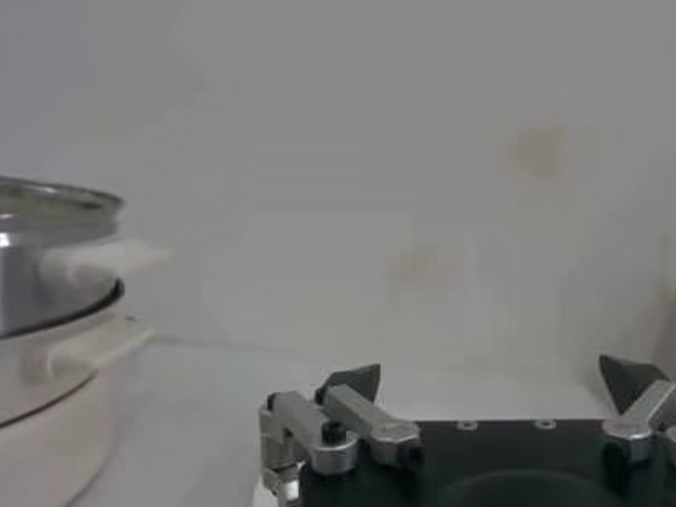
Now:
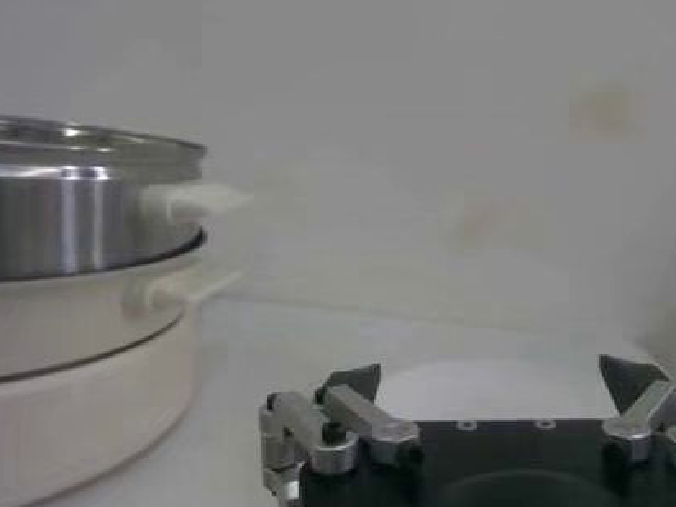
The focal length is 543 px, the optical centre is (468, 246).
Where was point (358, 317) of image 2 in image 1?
[298, 361]
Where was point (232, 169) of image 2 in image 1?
[167, 215]
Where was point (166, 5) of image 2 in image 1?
[98, 52]
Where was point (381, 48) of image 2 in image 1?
[317, 94]
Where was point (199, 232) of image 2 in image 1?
[115, 286]
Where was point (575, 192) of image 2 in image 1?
[512, 231]
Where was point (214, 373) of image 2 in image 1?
[139, 428]
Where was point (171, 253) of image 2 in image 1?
[80, 313]
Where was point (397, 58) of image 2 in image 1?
[333, 103]
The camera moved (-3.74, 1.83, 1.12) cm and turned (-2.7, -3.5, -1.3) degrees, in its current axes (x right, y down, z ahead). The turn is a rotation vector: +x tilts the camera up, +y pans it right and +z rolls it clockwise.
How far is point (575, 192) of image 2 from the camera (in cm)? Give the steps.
Match in image 1: (512, 231)
Lens distortion: small
Without the rotation = (512, 231) rotated by (2.7, 3.5, 1.3) degrees = (546, 207)
Disparity in x = 546 - 575 = -29 px
Pixels from centre = 546 - 468 = 78 px
Depth = (focal length * move right - pixels from centre * move ahead) / disparity = (543 * (-3.74) - 78 * 1.12) / (-29) = (-2030.82 - 87.36) / (-29) = -2118.18 / (-29) = 73.0 cm
